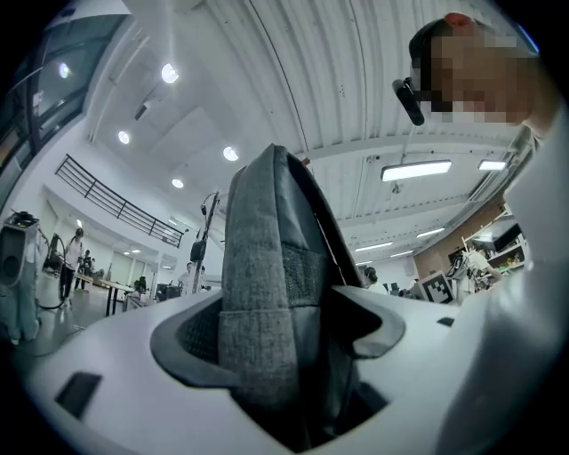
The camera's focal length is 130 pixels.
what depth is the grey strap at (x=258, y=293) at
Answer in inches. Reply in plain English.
Relative to the camera, the grey strap at (x=258, y=293) sits at a depth of 2.9in.

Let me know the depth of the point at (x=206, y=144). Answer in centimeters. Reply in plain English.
The distance from the camera to the point at (x=206, y=144) is 177.9cm.

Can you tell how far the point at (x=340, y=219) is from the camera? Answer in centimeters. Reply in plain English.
In camera coordinates, the point at (x=340, y=219) has a depth of 278.3cm.

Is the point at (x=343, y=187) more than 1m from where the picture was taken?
Yes.

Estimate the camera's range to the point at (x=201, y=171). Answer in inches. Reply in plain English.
The range from the camera to the point at (x=201, y=171) is 88.6in.

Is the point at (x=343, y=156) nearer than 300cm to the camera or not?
Yes.

